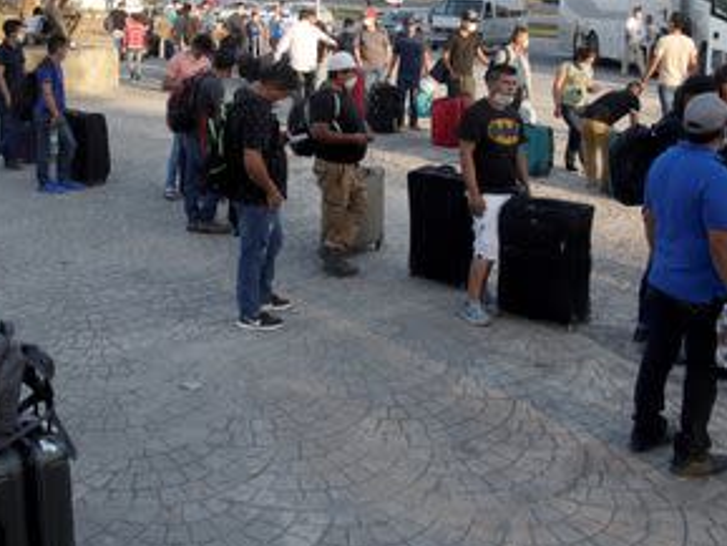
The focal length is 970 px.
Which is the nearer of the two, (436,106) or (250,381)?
(250,381)

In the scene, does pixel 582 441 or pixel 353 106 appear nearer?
pixel 582 441

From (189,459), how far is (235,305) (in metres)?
2.48

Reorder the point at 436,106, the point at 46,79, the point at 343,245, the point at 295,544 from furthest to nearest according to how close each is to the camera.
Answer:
the point at 436,106 > the point at 46,79 > the point at 343,245 > the point at 295,544

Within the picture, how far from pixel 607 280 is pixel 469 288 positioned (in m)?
1.62

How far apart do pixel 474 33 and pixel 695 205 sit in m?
10.1

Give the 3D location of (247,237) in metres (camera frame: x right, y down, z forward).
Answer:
(-0.83, -0.27, 6.89)

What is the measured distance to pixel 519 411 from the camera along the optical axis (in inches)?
234

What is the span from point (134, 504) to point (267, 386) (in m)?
1.48

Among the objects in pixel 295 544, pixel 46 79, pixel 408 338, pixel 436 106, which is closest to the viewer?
pixel 295 544

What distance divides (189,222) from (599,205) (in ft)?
15.5

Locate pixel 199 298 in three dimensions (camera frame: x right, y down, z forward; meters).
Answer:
(-1.33, 0.18, 7.86)

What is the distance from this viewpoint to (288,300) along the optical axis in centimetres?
766

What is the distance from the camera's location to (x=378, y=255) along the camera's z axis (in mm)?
9092

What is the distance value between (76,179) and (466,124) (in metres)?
6.69

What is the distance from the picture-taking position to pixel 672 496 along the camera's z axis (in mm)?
5081

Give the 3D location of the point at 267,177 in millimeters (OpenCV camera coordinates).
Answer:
(-657, -667, 6535)

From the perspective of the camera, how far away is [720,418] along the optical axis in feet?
19.6

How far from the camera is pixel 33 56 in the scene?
1999 centimetres

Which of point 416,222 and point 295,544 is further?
point 416,222

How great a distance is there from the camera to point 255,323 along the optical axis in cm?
717

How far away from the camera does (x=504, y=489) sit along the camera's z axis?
5.10 metres

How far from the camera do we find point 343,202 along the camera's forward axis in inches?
338
